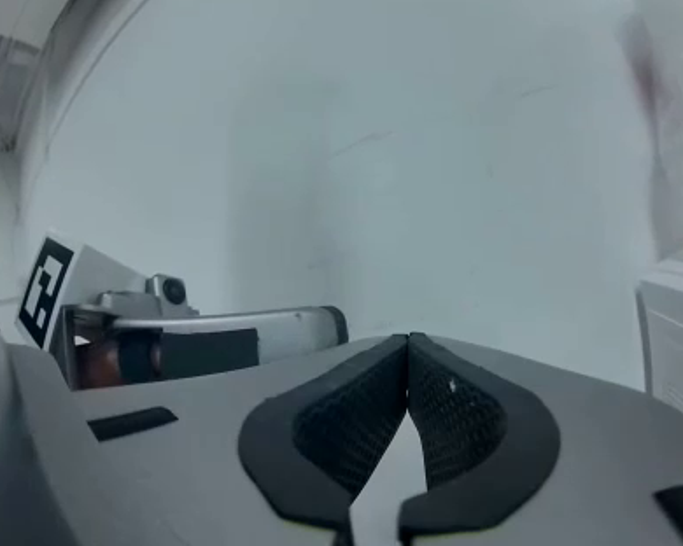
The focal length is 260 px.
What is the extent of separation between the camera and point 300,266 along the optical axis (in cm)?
46.9

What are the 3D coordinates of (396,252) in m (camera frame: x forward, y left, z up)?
(0.398, -0.083, 0.029)

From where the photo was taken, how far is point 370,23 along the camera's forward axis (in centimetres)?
32.8

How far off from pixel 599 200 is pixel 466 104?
0.834ft

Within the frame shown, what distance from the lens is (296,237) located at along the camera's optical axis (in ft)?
1.509

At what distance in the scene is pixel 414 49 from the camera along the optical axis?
1.029 feet

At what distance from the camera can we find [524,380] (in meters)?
0.067

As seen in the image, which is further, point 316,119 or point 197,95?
point 197,95

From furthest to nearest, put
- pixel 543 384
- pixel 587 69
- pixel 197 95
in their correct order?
1. pixel 197 95
2. pixel 587 69
3. pixel 543 384

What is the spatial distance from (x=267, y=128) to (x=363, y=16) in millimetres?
273

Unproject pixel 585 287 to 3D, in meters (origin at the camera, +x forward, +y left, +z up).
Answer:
(0.297, -0.356, -0.043)

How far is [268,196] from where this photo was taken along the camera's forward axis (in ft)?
1.532

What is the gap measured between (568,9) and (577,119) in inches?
8.55

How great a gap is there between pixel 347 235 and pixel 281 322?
1.078 feet

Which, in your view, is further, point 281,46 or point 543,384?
point 281,46

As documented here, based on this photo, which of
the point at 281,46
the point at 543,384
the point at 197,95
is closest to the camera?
the point at 543,384

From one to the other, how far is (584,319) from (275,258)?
523 mm

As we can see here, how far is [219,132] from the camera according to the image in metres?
0.489

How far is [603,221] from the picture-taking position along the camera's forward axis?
0.265m

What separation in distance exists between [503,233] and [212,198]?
1.781 feet

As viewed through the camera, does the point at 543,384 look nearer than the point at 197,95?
Yes

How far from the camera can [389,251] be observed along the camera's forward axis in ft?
1.318

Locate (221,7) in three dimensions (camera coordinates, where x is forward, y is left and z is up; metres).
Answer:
(0.445, 0.345, 0.617)
